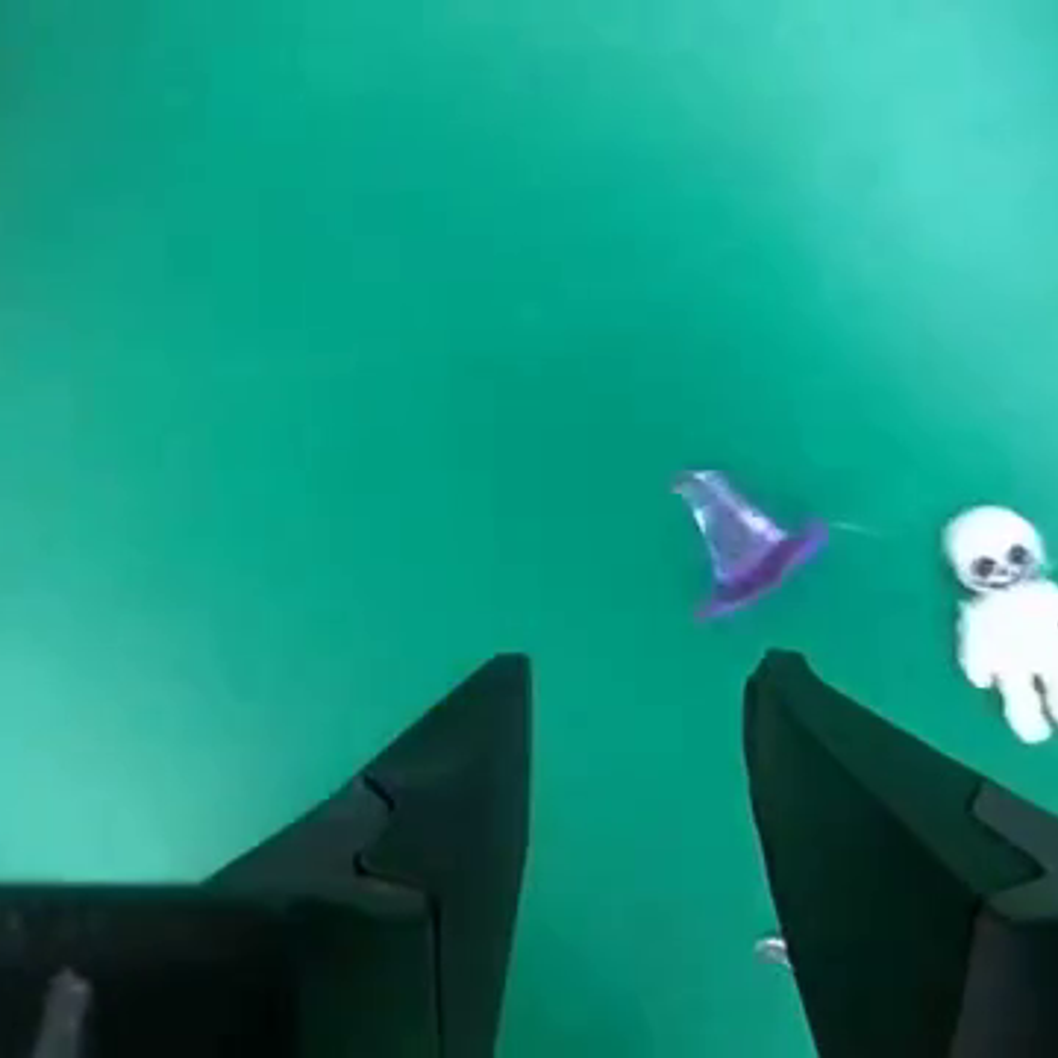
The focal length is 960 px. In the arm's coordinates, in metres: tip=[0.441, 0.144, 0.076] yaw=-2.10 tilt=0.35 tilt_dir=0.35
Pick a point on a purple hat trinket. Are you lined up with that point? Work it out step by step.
Purple hat trinket: pixel (736, 545)
Spot straight below the gripper: (701, 601)
Error right in the image ≈ 0.006 m
Error up in the image ≈ 0.010 m
Image right, in the arm's axes = (cos(yaw), sin(yaw)) = (cos(-2.10), sin(-2.10)) = (-0.505, -0.863)
Image up, in the arm's axes = (-sin(yaw), cos(yaw)) = (0.863, -0.505)
Move = error right · image right + error up · image up = 0.006 · (-0.505, -0.863) + 0.010 · (0.863, -0.505) = (0.006, -0.010) m
Goal = tip + move = (0.441, 0.144) + (0.006, -0.010) = (0.447, 0.134) m
Length of the move = √(0.006² + (-0.010)²) = 0.012 m
Lined up (within 0.02 m)? 0.012 < 0.02, so yes
